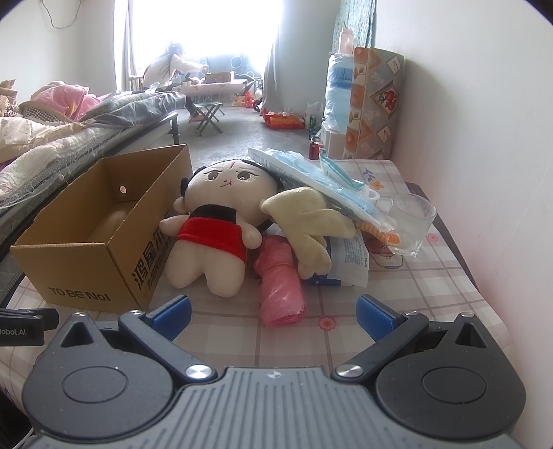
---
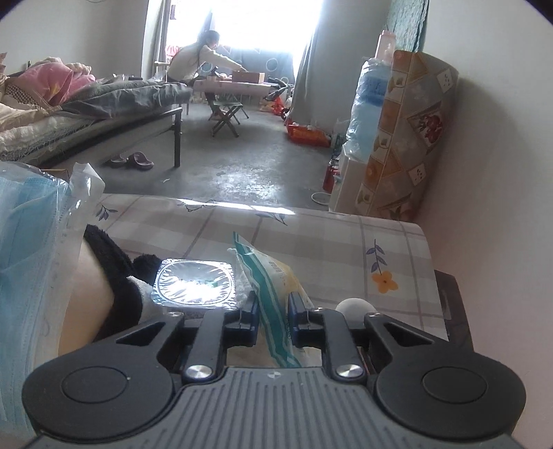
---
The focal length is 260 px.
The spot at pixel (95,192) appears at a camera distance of 150 millimetres.
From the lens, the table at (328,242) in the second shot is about 331 millimetres away.
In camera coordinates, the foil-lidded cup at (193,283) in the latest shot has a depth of 171 millimetres.
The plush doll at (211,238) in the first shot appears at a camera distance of 290 millimetres.
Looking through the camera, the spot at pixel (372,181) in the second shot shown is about 748 millimetres away.
